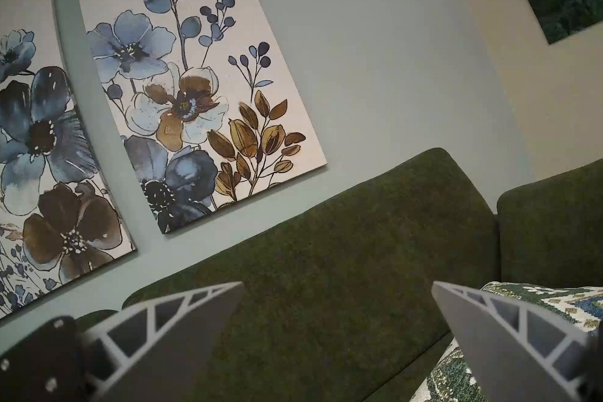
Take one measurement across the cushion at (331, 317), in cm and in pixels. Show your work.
Actual size ≈ 43.4 cm
Opposite edges: (285, 222), (369, 395)
Size in the image = sqrt((369 - 285)^2 + (395 - 222)^2) = 192 px
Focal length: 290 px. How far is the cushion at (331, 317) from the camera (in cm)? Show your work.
Distance = focal length * actual size / size in the image = 290 * 43.4 / 192 = 65.6 cm
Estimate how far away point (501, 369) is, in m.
0.073
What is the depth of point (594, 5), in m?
0.981
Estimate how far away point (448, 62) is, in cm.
141.1
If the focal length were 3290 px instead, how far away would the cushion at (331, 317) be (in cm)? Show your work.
Distance = focal length * actual size / size in the image = 3290 * 43.4 / 192 = 743.7 cm
